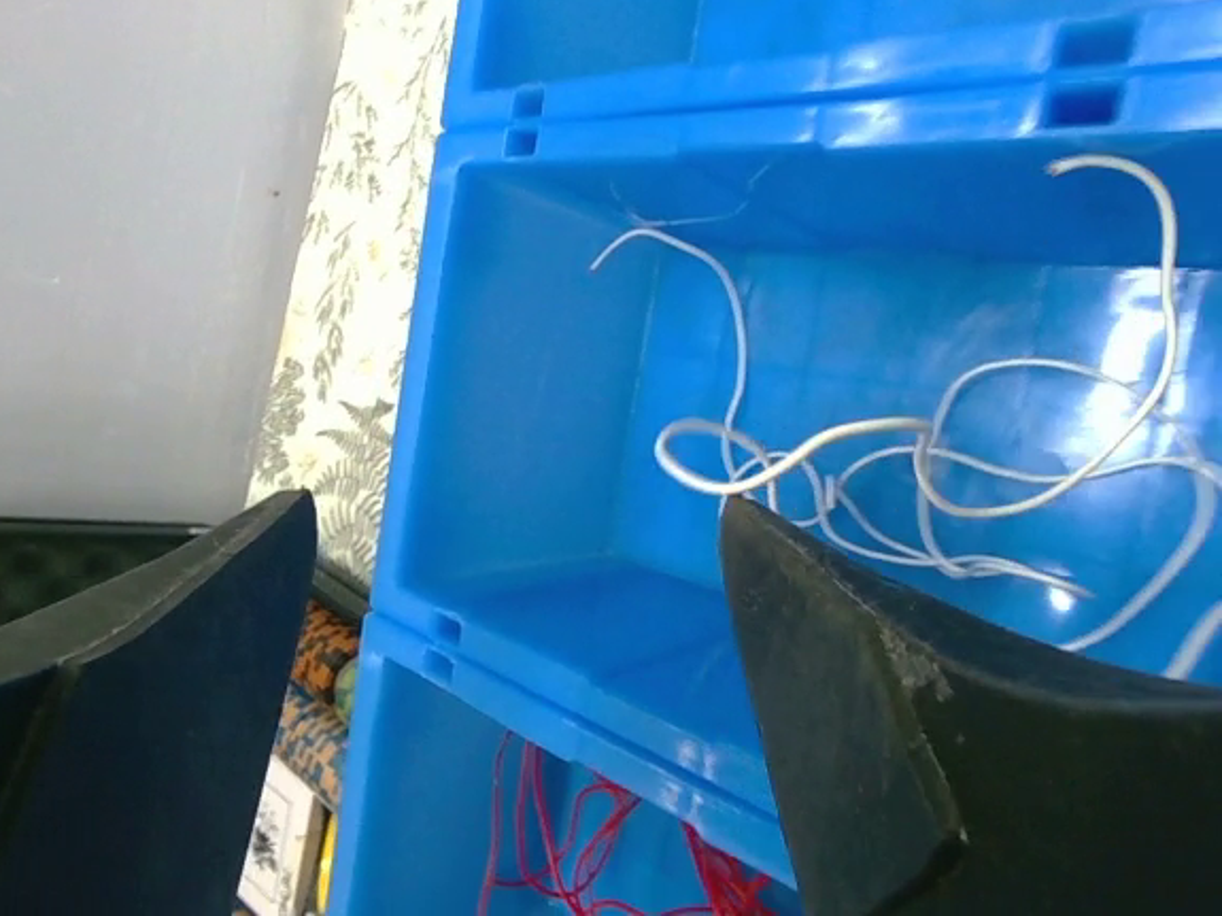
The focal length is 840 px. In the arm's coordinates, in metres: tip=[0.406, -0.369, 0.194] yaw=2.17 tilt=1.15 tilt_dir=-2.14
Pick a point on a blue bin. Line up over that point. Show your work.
Blue bin: at (606, 3)
Going straight down, the gripper lands at: (854, 512)
Gap right in the image ≈ -0.056 m
Gap up in the image ≈ 0.174 m
Image right, in the arm's axes = (cos(yaw), sin(yaw)) = (cos(2.17), sin(2.17)) = (-0.564, 0.826)
Image up, in the arm's axes = (-sin(yaw), cos(yaw)) = (-0.826, -0.564)
Move = gap right · image right + gap up · image up = -0.056 · (-0.564, 0.826) + 0.174 · (-0.826, -0.564) = (-0.112, -0.144) m
New position = tip + move = (0.406, -0.369) + (-0.112, -0.144) = (0.294, -0.513) m
Length of the move = √((-0.112)² + (-0.144)²) = 0.182 m
Already lined up (within 0.02 m)? 0.182 ≥ 0.02, so no
